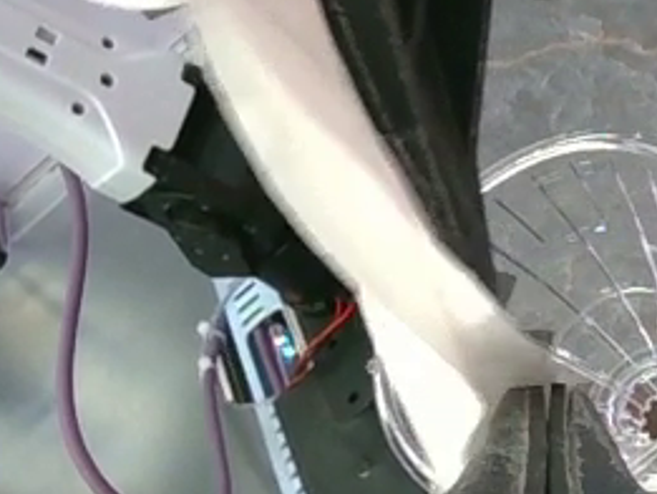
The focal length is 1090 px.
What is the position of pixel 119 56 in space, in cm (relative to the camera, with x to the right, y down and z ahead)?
(-8.9, -8.4, 51.8)

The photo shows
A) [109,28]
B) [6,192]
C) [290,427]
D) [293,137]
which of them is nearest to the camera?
[293,137]

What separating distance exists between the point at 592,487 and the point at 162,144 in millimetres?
434

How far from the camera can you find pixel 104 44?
1.705 ft

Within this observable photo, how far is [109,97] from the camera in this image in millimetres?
510

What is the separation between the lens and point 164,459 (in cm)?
66.1

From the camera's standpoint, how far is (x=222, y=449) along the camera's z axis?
0.633 meters

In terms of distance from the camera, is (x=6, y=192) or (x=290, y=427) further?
(x=6, y=192)

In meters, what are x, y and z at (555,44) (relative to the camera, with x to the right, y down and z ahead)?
(0.131, -0.117, 0.616)

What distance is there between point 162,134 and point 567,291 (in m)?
0.260

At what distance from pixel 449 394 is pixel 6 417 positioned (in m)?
0.704

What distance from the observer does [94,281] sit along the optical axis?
2.601 ft

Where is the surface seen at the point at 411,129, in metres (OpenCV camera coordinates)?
(0.013, -0.017, 0.162)

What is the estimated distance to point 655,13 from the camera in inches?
22.73

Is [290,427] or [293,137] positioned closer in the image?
[293,137]

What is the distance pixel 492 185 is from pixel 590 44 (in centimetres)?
32.8

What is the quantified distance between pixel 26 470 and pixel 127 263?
148 mm

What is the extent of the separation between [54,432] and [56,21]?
1.067 ft

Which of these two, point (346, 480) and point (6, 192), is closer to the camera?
point (346, 480)

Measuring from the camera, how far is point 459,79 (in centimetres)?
19.3

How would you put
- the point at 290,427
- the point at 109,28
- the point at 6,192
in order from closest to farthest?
the point at 109,28 < the point at 290,427 < the point at 6,192

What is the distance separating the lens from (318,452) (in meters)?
0.581

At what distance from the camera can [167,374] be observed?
0.696 meters
